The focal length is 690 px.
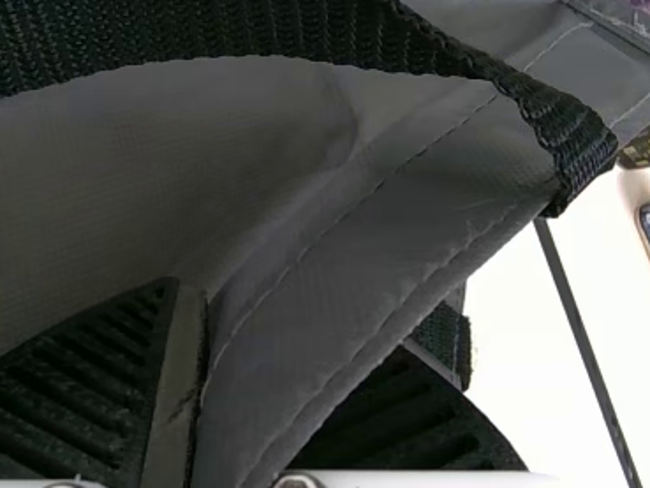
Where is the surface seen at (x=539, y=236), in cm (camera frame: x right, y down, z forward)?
(16.4, -0.6, 54.4)

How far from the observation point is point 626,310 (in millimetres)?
589

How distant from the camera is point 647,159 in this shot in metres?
0.622

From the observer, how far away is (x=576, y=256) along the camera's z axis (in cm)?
56.6

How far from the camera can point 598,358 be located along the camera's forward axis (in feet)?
1.812

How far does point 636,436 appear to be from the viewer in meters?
0.557

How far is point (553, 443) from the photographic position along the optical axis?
1.641 feet

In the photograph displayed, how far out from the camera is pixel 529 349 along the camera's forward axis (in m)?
0.506

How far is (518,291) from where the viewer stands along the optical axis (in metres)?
0.514

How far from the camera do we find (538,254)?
0.538 meters
